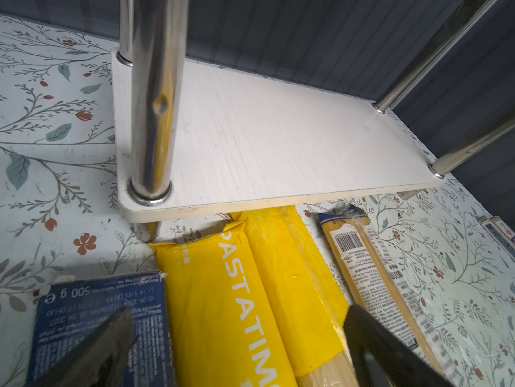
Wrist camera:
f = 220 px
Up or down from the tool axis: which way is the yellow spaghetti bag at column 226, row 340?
Shift down.
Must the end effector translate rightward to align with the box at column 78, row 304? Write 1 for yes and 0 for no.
0
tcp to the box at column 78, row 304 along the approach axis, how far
25 mm.
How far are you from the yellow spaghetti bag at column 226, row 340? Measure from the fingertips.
I estimate 75 mm.
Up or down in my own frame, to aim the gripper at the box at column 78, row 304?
You'd move down.
